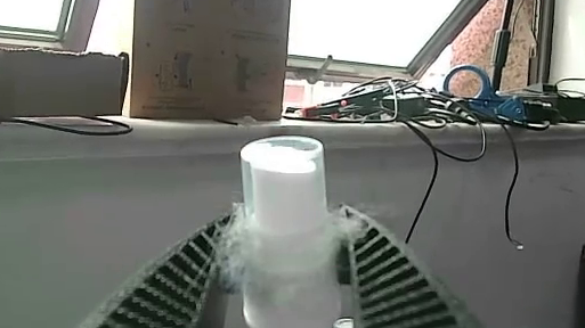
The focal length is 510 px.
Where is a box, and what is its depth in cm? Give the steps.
Pixel: (208, 7)
Opposite edges: (121, 21), (287, 32)
Apparent size = √((287 - 121)² + (32 - 21)²) = 166 px
True size ≈ 19.6 cm
Depth = focal length · true size / apparent size = 510 · 19.6 / 166 = 60.2 cm
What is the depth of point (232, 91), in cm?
60.0
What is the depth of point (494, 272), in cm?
89.5
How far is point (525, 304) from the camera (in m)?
0.972
